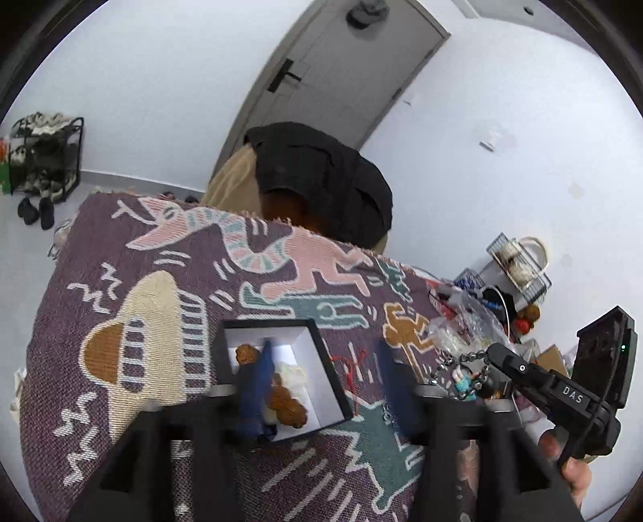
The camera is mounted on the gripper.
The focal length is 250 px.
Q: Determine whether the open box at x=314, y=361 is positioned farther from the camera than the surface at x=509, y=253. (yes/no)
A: No
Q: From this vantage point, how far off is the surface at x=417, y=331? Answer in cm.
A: ~48.3 centimetres
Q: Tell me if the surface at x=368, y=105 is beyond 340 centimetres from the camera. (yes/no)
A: No
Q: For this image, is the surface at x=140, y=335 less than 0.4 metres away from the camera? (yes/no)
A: Yes
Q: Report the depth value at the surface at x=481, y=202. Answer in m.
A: ~0.902 metres
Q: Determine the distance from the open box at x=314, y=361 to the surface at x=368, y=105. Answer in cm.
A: ~171.0 centimetres
